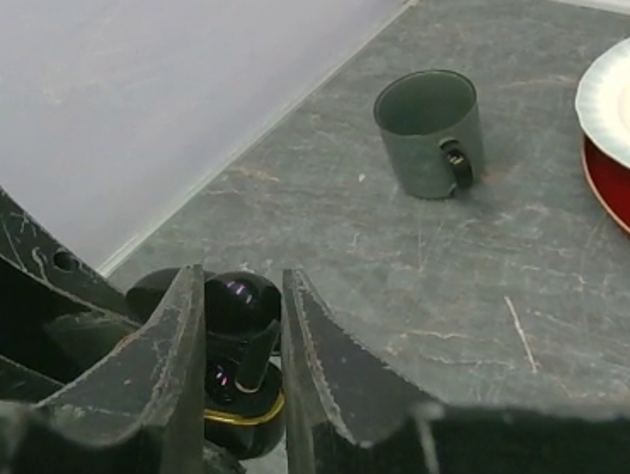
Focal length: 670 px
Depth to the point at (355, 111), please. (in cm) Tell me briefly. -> That's 75.3 centimetres.
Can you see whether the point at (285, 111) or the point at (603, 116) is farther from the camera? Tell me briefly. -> That's the point at (285, 111).
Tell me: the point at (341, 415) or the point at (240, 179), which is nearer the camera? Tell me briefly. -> The point at (341, 415) sits closer.
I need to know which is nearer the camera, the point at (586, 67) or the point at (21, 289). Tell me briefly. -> The point at (21, 289) is in front.
